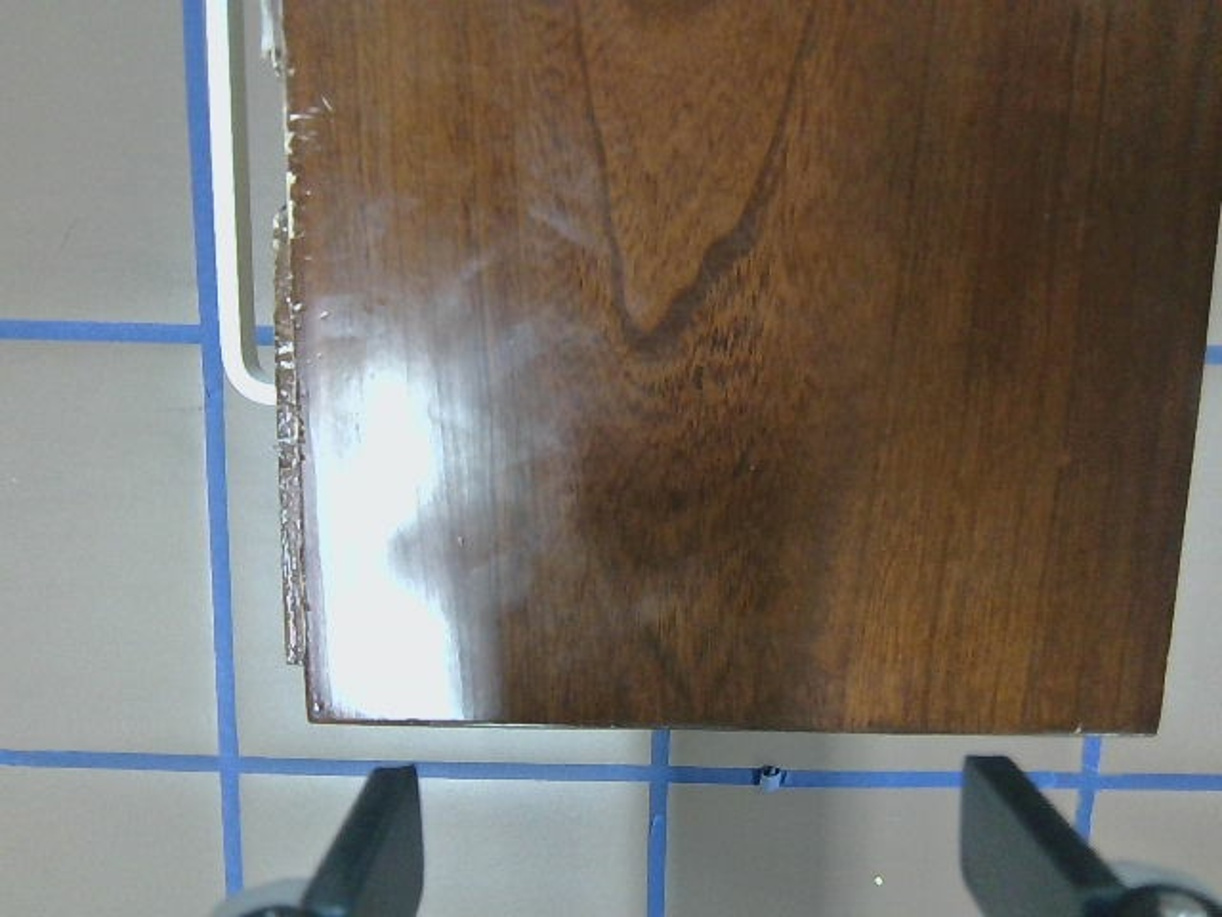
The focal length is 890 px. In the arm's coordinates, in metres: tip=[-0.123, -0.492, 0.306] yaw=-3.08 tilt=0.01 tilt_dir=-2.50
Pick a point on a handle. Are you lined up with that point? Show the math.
Handle: at (235, 319)
Going straight down, the gripper lands at: (659, 619)
Gap right in the image: about -0.140 m
Gap up in the image: about 0.093 m
Image right, in the arm's axes = (cos(yaw), sin(yaw)) = (cos(-3.08), sin(-3.08)) = (-0.998, -0.062)
Image up, in the arm's axes = (-sin(yaw), cos(yaw)) = (0.062, -0.998)
Move = gap right * image right + gap up * image up = -0.140 * (-0.998, -0.062) + 0.093 * (0.062, -0.998) = (0.145, -0.084) m
New position = tip + move = (-0.123, -0.492) + (0.145, -0.084) = (0.022, -0.576) m
Length of the move = sqrt(0.145^2 + (-0.084)^2) = 0.168 m
Lined up (within 0.02 m)? 0.168 >= 0.02, so no
